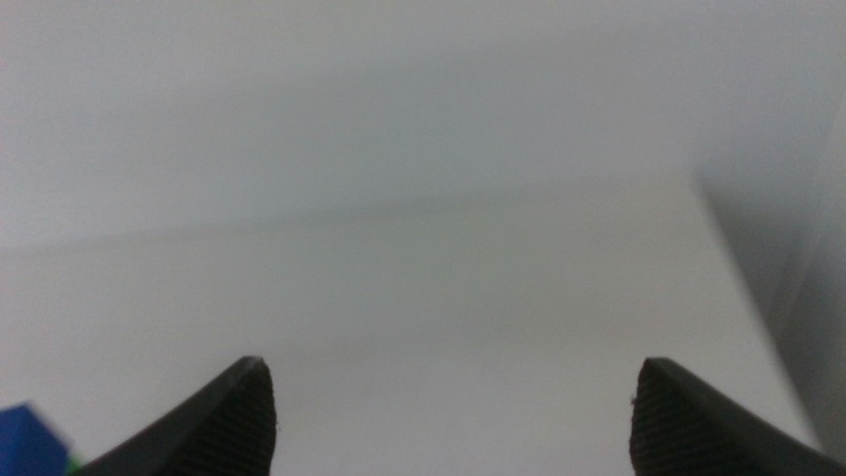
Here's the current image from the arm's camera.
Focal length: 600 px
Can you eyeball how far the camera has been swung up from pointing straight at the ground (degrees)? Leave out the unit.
49

